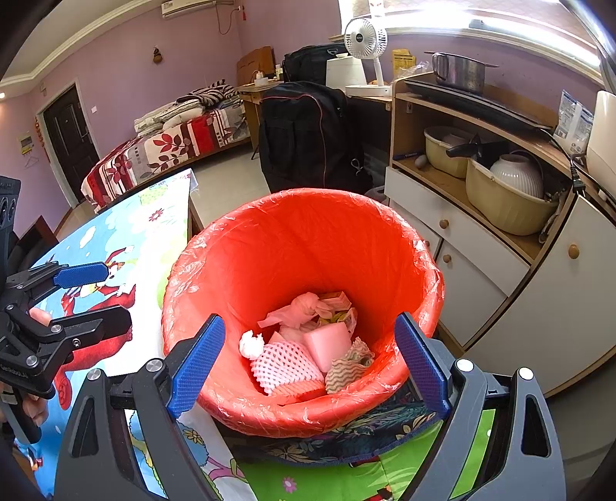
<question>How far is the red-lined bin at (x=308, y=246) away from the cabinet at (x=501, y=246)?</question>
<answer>That's roughly 0.407 m.</answer>
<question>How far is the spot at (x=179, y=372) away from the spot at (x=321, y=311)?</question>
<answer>That's roughly 0.328 m.</answer>
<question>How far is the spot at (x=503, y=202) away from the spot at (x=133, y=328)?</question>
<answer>That's roughly 0.629 m.</answer>
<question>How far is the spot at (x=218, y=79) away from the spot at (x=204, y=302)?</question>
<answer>That's roughly 3.721 m.</answer>
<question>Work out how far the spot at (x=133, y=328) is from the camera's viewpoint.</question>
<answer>0.217 m.</answer>
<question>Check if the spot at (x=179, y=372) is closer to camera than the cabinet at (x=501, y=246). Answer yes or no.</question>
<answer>Yes</answer>
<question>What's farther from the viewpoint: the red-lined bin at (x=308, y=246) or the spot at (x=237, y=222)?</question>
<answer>The more distant is the red-lined bin at (x=308, y=246).</answer>
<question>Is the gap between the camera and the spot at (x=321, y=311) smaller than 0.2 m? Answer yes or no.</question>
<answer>No</answer>
